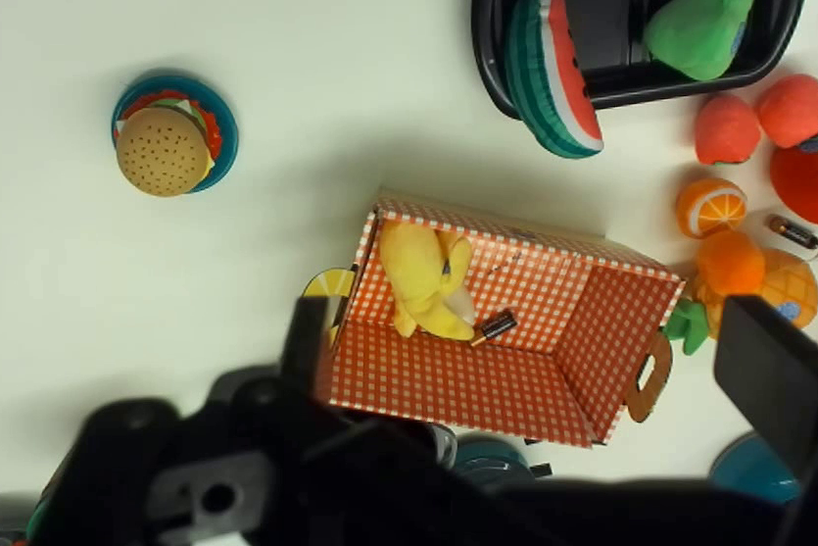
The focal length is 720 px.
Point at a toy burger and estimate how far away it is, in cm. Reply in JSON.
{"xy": [175, 130], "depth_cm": 52.3}
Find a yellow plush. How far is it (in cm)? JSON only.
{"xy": [423, 253], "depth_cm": 58.7}
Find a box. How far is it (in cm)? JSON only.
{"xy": [537, 385], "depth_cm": 67.8}
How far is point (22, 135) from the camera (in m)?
0.573
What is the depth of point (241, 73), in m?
0.567
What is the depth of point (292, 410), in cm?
11.0
